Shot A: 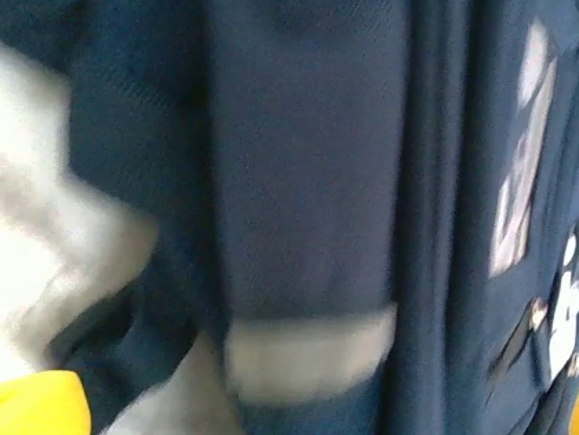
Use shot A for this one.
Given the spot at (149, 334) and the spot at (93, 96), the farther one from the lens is the spot at (149, 334).
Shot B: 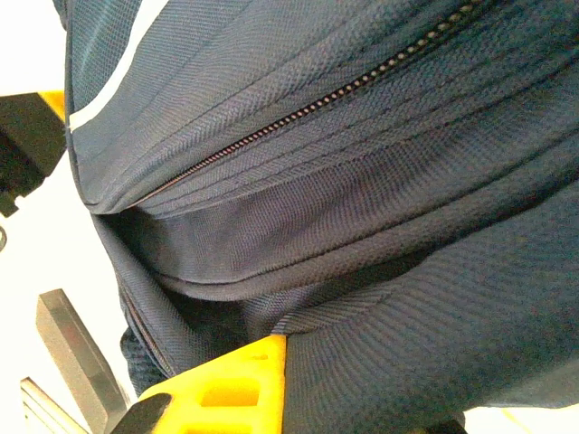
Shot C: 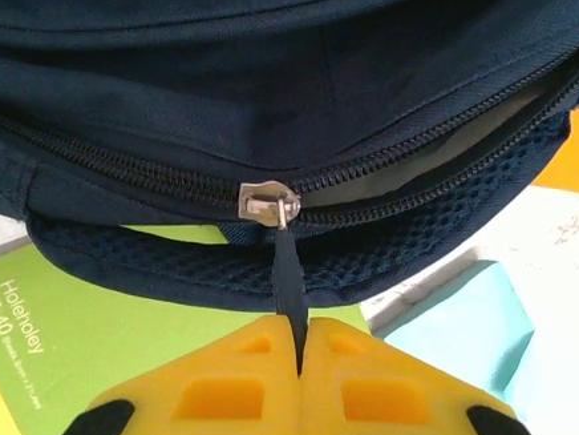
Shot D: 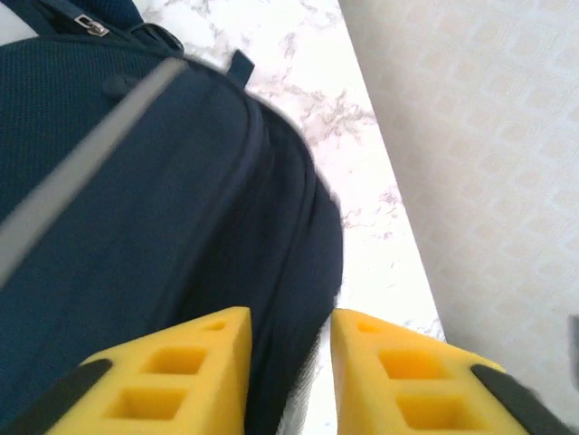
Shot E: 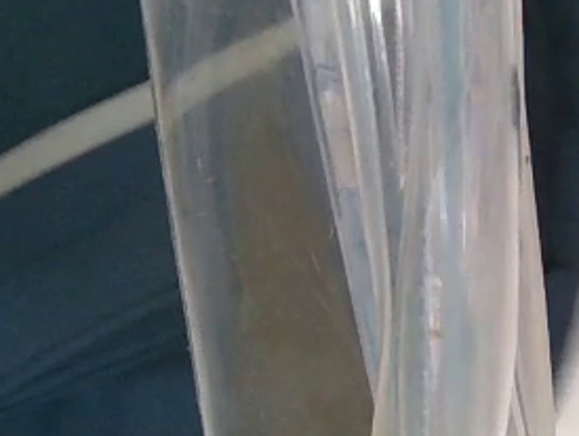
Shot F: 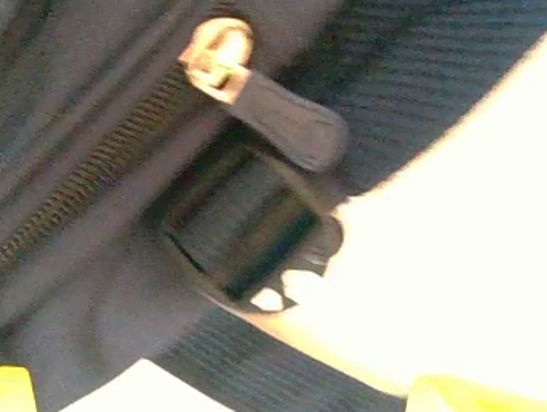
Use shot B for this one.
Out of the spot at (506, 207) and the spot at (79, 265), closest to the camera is the spot at (506, 207).
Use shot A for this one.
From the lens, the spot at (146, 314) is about 14 cm away.
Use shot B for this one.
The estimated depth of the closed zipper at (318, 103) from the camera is 9 cm.
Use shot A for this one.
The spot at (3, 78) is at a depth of 12 cm.
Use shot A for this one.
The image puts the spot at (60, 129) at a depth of 13 cm.
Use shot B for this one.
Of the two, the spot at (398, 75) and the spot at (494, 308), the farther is the spot at (398, 75).
